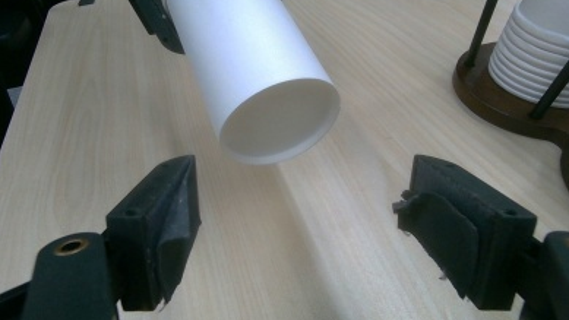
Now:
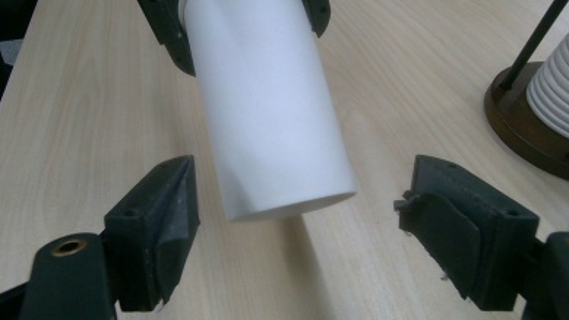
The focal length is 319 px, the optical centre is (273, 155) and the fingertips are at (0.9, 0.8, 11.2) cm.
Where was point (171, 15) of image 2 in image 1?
out of view
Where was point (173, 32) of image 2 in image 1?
[158, 15]
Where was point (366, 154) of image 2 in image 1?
[348, 134]
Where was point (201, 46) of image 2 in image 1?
[184, 22]
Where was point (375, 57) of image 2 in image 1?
[349, 53]
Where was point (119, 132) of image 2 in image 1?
[120, 138]
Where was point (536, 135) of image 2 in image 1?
[499, 100]
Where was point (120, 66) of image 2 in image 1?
[118, 83]
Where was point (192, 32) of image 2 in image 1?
[174, 11]
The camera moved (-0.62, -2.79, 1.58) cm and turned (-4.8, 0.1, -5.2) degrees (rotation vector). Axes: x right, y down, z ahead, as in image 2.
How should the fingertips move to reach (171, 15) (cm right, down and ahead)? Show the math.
Same point in image 1: out of view, so can't triangulate
Depth ≈ 13.3 cm
Right of the camera = (x - centre x) · depth / focal length = (171 - 273) · 13.3 / 319 = -4.3 cm
Down from the camera = (y - centre y) · depth / focal length = (15 - 155) · 13.3 / 319 = -5.8 cm
From the fingertips = (right, down, depth) - fingertips = (-4.3, -5.8, 13.3) - (0.9, 0.8, 11.2) = (-5.2, -6.6, 2.1) cm
Between the fingers? no
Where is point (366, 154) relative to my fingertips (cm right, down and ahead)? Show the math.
Same point in image 1: (348, 134)
Lens distortion: small
Without the rotation = (348, 134) rotated by (4.8, -0.1, 5.2) degrees = (351, 114)
Disparity in y = 114 - 154 = -40 px
Pixels from centre = 114 - 155 = -41 px
Depth = (focal length · move down - pixels from centre · move ahead) / disparity = (319 · (-2.79) - (-41) · 1.58) / (-40) = (-890.01 - (-64.78)) / (-40) = -825.23 / (-40) = 20.6 cm
Right of the camera = (x - centre x) · depth / focal length = (366 - 273) · 20.6 / 319 = 6.0 cm
Down from the camera = (y - centre y) · depth / focal length = (154 - 155) · 20.6 / 319 = -0.1 cm
From the fingertips = (right, down, depth) - fingertips = (6.0, -0.1, 20.6) - (0.9, 0.8, 11.2) = (5.1, -0.9, 9.4) cm
Between the fingers? no
